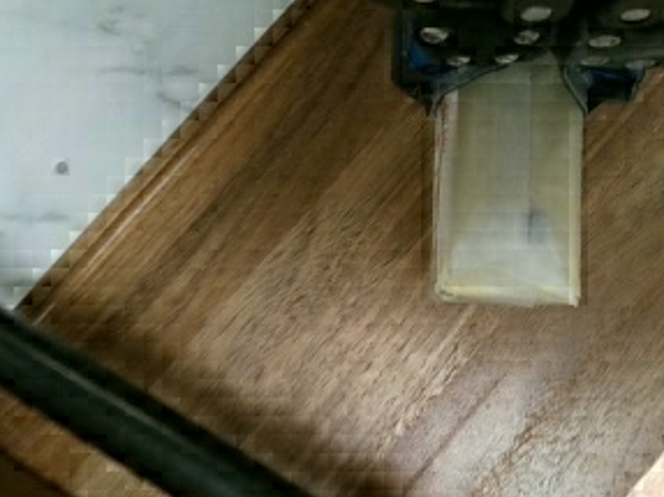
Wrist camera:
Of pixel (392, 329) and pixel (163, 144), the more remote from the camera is pixel (163, 144).
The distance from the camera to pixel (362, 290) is 282 mm.
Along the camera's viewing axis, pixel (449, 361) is 272 mm out.
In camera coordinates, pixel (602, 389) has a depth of 262 mm.
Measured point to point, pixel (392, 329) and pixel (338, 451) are 51 mm apart.
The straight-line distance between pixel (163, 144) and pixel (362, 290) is 115 mm.
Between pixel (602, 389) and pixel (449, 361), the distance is 57 mm.
